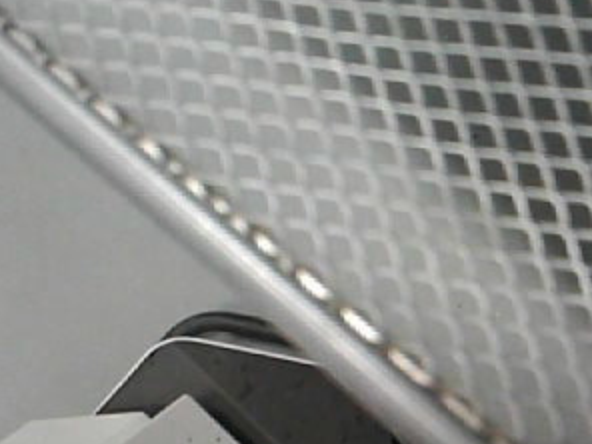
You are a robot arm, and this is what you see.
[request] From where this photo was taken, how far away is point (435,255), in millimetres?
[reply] 129 millimetres
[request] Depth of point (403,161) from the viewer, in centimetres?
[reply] 13.6 centimetres
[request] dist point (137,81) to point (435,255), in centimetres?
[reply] 4.6 centimetres
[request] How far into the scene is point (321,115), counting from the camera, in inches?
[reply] 5.4 inches
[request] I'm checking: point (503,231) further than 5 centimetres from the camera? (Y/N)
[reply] Y
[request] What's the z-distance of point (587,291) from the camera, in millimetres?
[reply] 130 millimetres
